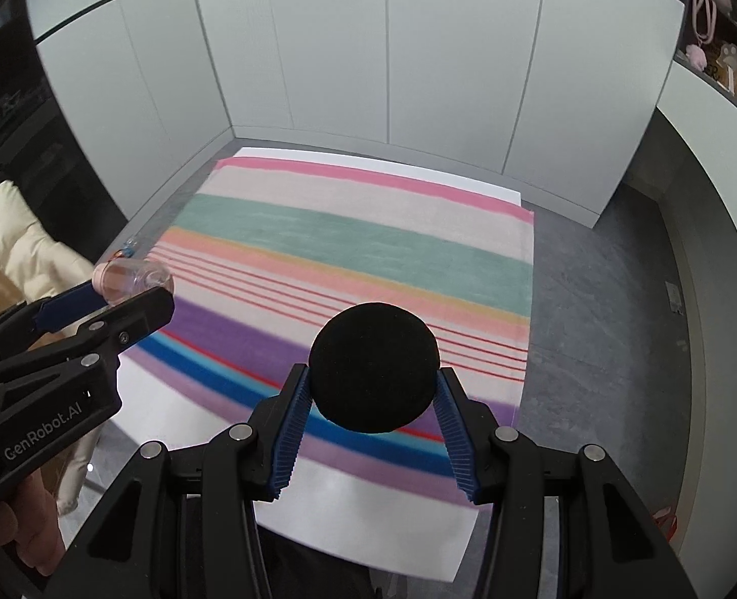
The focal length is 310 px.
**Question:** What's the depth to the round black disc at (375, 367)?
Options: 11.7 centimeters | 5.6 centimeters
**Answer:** 11.7 centimeters

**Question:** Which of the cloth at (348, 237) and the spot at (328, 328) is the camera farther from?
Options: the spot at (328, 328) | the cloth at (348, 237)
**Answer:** the cloth at (348, 237)

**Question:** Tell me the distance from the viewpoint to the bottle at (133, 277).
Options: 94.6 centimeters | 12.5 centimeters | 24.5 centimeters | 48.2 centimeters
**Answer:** 12.5 centimeters

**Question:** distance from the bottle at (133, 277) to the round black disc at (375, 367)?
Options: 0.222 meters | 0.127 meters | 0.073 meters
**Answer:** 0.127 meters

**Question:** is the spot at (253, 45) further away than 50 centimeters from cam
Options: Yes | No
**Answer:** Yes

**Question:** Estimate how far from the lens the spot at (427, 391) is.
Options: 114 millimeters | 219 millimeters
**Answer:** 114 millimeters

